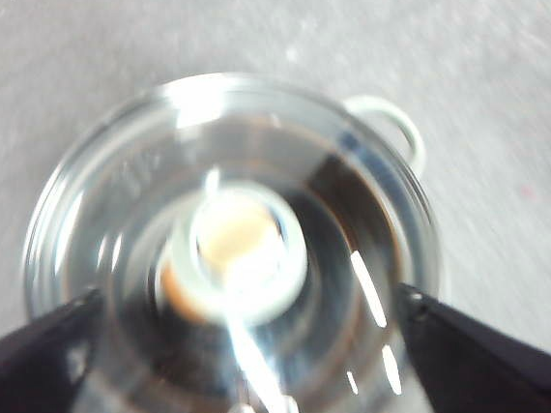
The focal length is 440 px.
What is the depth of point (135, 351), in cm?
28.5
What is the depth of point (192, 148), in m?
0.297
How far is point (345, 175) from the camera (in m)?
0.290
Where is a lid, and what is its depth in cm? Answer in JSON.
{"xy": [246, 224], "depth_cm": 20.7}
